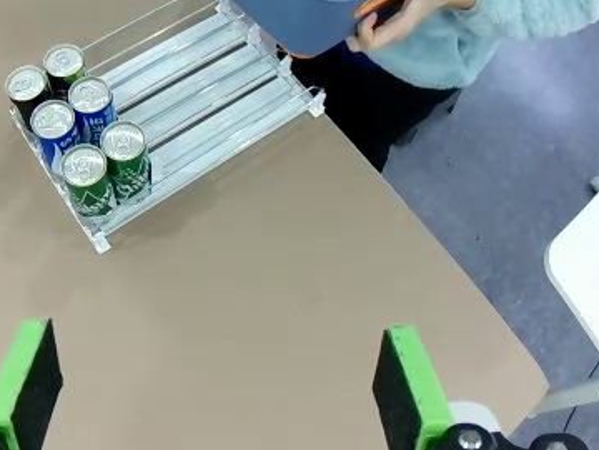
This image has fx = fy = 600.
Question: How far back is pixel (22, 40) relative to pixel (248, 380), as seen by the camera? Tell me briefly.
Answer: by 112 millimetres

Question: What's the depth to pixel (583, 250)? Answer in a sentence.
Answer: It's 873 millimetres away.

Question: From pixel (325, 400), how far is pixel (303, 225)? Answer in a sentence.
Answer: It's about 228 millimetres.

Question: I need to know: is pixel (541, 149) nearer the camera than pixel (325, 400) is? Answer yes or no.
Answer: No.

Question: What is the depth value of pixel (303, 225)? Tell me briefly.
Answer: Estimated at 790 millimetres.

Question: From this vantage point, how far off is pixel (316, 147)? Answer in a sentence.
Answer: The depth is 835 millimetres.

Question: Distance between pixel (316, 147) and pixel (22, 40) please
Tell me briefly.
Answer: Close to 479 millimetres.

